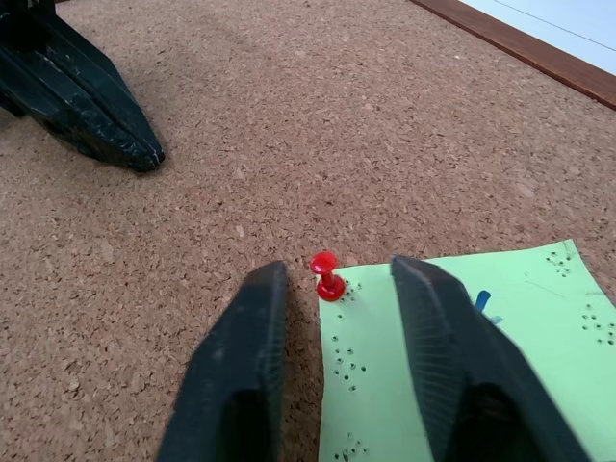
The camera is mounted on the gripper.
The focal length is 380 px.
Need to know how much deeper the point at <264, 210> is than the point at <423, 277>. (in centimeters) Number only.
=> 4.3
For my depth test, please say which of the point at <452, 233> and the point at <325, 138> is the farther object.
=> point at <325, 138>
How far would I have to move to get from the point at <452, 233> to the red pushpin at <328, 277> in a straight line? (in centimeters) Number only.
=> 4.4
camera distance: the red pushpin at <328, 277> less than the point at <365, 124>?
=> Yes
